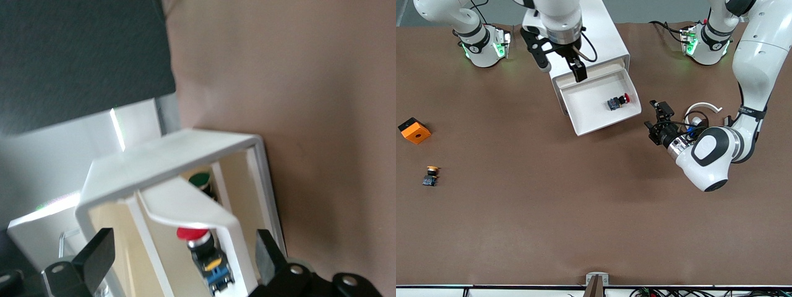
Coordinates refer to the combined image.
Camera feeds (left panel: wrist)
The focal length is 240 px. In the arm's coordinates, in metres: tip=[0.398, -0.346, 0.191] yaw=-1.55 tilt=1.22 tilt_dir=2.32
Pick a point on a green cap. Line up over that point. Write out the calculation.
Green cap: pixel (199, 180)
Where the gripper would land: (374, 150)
Offset right in the picture ≈ -0.169 m
Offset up in the picture ≈ -0.168 m
Picture right, in the arm's axes = (cos(yaw), sin(yaw)) = (cos(-1.55), sin(-1.55)) = (0.021, -1.000)
Picture up, in the arm's axes = (-sin(yaw), cos(yaw)) = (1.000, 0.021)
Move = offset right · picture right + offset up · picture up = -0.169 · (0.021, -1.000) + (-0.168) · (1.000, 0.021) = (-0.172, 0.165) m
New position = tip + move = (0.398, -0.346) + (-0.172, 0.165) = (0.226, -0.181) m
Length of the move = √((-0.172)² + 0.165²) = 0.238 m
Lined up already (within 0.02 m)? 0.238 ≥ 0.02, so no
